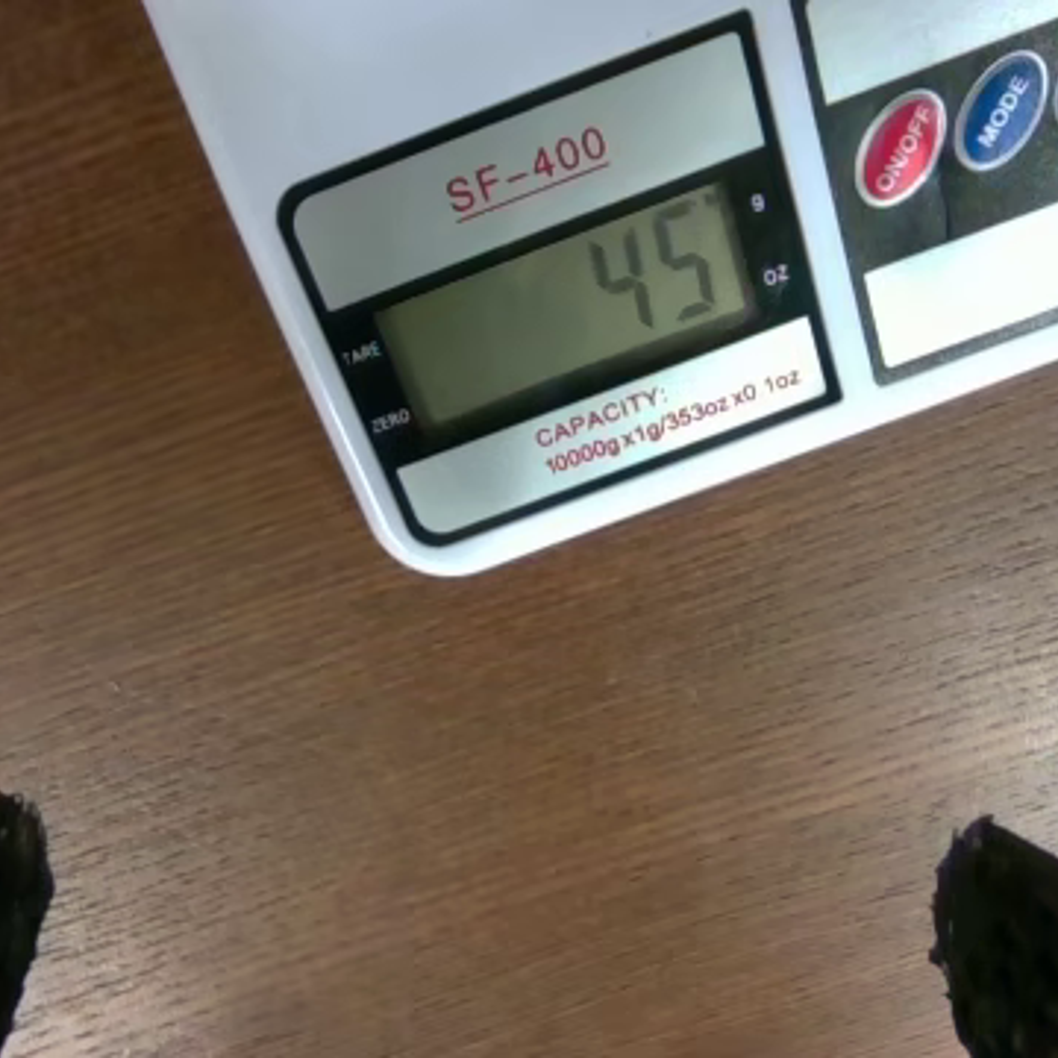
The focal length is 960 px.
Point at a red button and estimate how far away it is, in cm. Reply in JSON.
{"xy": [903, 142], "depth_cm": 13.3}
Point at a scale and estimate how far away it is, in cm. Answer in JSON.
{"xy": [662, 236], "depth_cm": 13.6}
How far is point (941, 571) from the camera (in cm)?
16.8
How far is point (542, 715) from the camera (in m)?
0.173
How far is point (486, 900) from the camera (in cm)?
18.1
